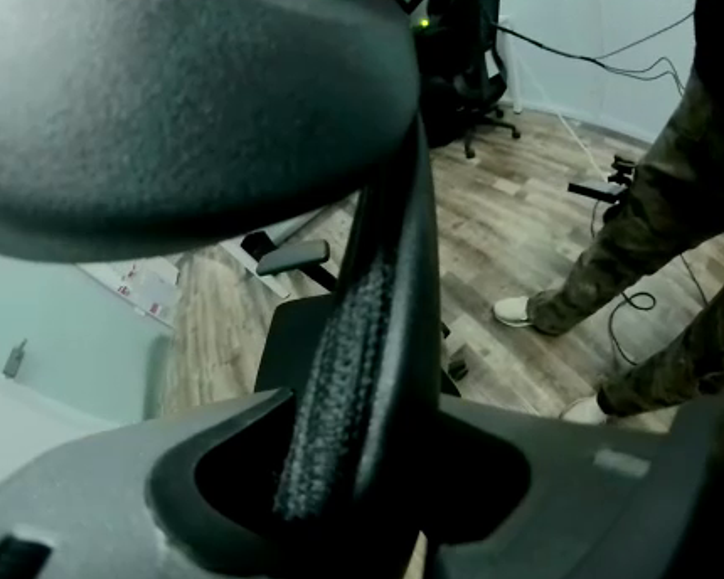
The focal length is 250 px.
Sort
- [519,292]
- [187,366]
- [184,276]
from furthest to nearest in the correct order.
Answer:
[184,276], [187,366], [519,292]

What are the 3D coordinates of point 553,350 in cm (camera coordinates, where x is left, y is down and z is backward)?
(-71.8, 23.9, -84.7)

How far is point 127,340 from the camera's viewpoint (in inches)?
58.17

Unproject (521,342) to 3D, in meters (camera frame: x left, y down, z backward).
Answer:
(-0.618, 0.212, -0.917)

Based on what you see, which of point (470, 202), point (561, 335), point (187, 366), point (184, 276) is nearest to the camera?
point (561, 335)

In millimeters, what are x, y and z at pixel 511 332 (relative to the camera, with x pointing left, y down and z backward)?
(-592, 176, -952)

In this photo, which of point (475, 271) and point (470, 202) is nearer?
point (475, 271)

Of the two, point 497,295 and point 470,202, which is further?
point 470,202

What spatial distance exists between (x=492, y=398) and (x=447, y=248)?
74.1 centimetres

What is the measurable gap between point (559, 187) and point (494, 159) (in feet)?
1.59

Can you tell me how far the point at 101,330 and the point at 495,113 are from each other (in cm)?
349.8

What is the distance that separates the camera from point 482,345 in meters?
0.97

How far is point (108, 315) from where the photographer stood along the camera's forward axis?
54.06 inches

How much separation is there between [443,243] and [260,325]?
1183mm

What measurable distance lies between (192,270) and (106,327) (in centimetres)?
112.2

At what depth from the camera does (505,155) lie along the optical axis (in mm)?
1450

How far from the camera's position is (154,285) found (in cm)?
195.1

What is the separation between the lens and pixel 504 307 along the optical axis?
998 mm

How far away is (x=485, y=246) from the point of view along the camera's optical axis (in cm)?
119.7

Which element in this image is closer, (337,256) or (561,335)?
(561,335)

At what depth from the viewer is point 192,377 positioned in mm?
1516

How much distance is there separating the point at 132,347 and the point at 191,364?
53.7 centimetres

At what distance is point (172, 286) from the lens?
7.182 ft
